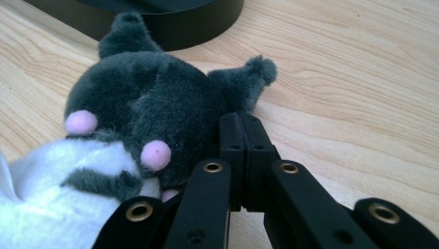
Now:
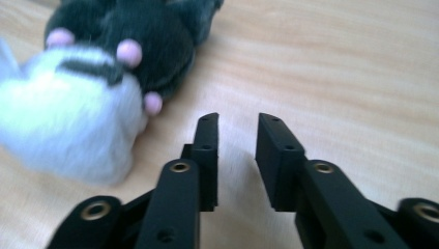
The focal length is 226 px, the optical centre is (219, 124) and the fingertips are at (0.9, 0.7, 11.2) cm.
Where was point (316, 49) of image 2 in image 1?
[350, 124]
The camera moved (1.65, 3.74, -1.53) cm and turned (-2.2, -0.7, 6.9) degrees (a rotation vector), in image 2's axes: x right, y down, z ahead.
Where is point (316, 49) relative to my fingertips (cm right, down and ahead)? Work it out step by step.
Match in image 1: (350, 124)
Lens distortion: small
Corrected for the turn = (350, 124) rotated by (2.2, 0.7, -6.9) degrees = (353, 99)
Disparity in y = 99 - 49 = 50 px
Pixels from centre = 99 - 124 = -25 px
Depth = (focal length * move down - pixels from centre * move ahead) / disparity = (226 * 3.74 - (-25) * (-1.53)) / 50 = (845.24 - 38.25) / 50 = 806.99 / 50 = 16.1 cm
Right of the camera = (x - centre x) * depth / focal length = (316 - 219) * 16.1 / 226 = 6.9 cm
Down from the camera = (y - centre y) * depth / focal length = (49 - 124) * 16.1 / 226 = -5.3 cm
Offset = (right, down, depth) - fingertips = (6.9, -5.3, 16.1) - (0.9, 0.7, 11.2) = (6.0, -6.0, 4.9) cm
Would closing now pinch that exact spot? no
